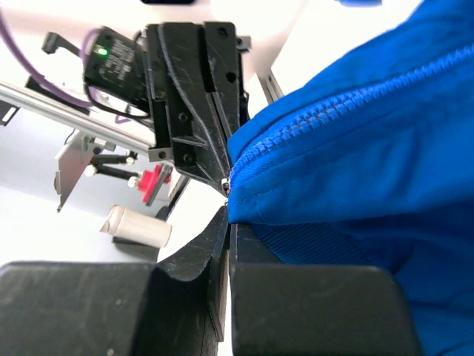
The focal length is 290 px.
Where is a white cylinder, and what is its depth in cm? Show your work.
Location: (137, 226)
Edge pixels: (132, 241), (141, 214)
Size in pixels = sqrt((141 - 132)^2 + (241 - 214)^2) = 28 px
Physical size ≈ 8.1 cm
Depth = focal length * physical size / size in pixels = 290 * 8.1 / 28 = 83.9 cm
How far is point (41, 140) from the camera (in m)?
2.083
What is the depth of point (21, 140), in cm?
204.9
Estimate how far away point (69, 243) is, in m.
2.450
